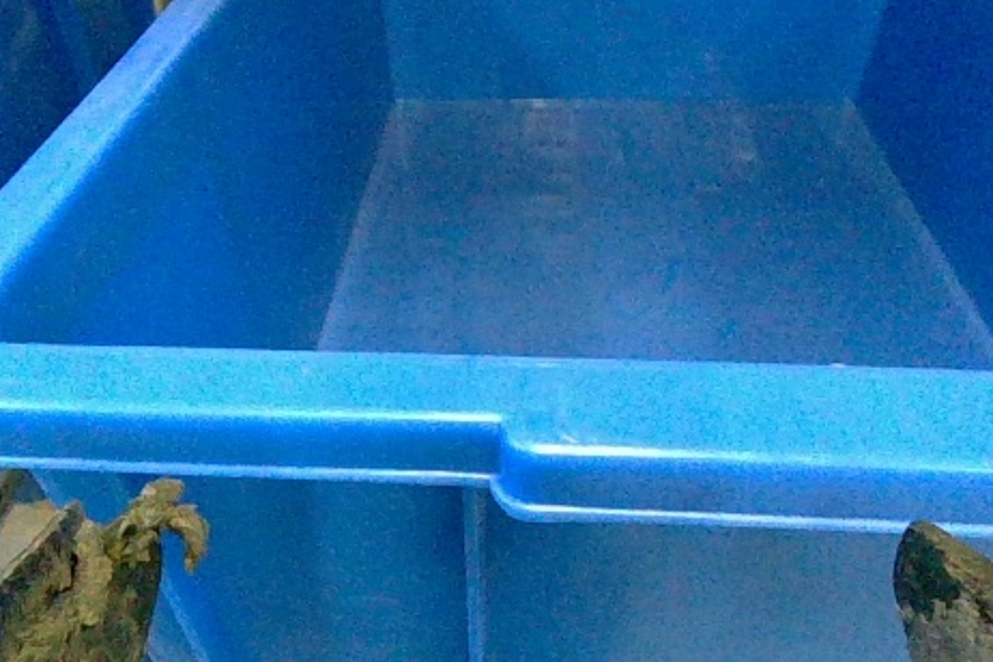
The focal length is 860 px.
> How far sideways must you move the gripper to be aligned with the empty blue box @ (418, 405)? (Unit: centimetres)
1.4 centimetres left
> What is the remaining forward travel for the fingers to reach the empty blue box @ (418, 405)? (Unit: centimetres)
3.4 centimetres
